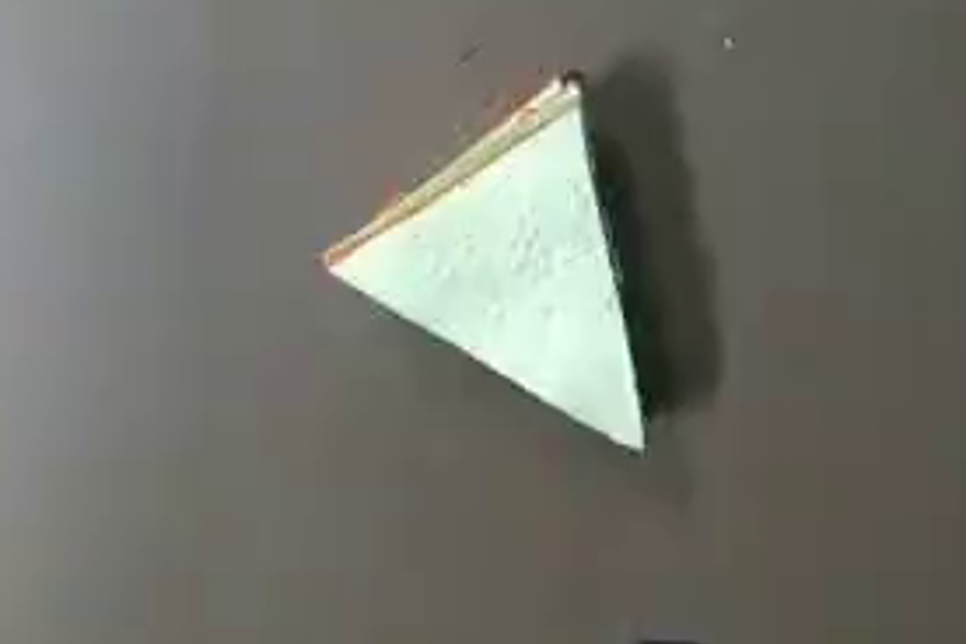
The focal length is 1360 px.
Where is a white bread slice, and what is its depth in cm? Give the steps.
Location: (491, 257)
Edges: (449, 170), (643, 426)
Apparent span = √((643 - 449)² + (426 - 170)²) = 321 px
Actual span ≈ 12.8 cm
Distance from the camera = focal length · actual span / apparent span = 1360 · 12.8 / 321 = 54.2 cm
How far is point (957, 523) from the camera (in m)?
0.577
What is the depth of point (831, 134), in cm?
55.1
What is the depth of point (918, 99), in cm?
54.5
